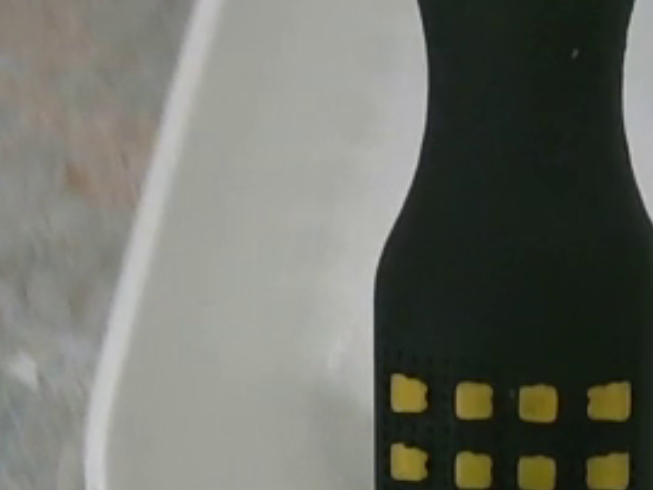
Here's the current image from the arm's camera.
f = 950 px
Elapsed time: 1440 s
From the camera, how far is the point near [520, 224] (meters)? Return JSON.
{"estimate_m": 0.07}
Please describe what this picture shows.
The picture shows a black object with a narrowed neck and rows of yellow patches in front of a whitish tray-like container, with a mottled surface to the left.
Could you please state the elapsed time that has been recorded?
The recorded elapsed time is 1440 s.
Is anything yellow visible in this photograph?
Yes, something yellow is visible.
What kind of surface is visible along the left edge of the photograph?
A mottled grey and pinkish surface.
